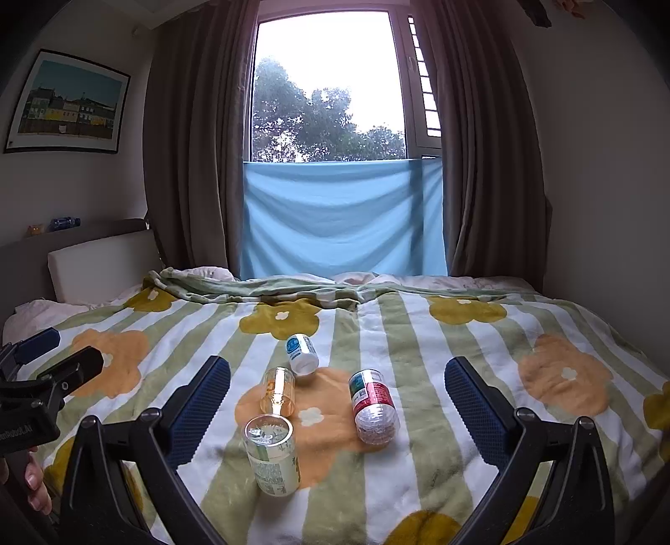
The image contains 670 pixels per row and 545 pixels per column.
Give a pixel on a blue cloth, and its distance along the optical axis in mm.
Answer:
(344, 218), 1242 mm

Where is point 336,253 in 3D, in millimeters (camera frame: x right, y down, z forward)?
(4, -159, 1287)

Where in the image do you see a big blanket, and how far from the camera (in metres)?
(418, 334), 0.610 metres

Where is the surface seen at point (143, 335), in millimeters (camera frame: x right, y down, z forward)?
(-541, 139, 568)

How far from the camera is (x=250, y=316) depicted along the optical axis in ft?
2.439

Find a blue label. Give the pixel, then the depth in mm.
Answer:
(302, 353), 502 mm

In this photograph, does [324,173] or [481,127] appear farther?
[324,173]

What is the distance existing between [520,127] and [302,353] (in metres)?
1.243

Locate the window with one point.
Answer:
(331, 83)

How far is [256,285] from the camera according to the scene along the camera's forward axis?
90.8 cm

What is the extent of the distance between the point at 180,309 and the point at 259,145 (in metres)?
0.881

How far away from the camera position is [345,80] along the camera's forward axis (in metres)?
0.954

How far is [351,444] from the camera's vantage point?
330 millimetres

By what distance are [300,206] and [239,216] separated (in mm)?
303

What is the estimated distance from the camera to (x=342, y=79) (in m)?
0.954

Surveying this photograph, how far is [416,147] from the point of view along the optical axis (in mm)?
1092

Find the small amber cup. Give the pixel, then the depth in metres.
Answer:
[279, 391], 0.401 metres

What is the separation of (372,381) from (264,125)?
125.2 cm

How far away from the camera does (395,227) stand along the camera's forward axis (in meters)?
1.252

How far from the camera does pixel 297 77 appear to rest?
3.139ft

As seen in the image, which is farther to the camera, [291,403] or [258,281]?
[258,281]

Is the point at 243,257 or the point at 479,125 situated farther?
the point at 243,257
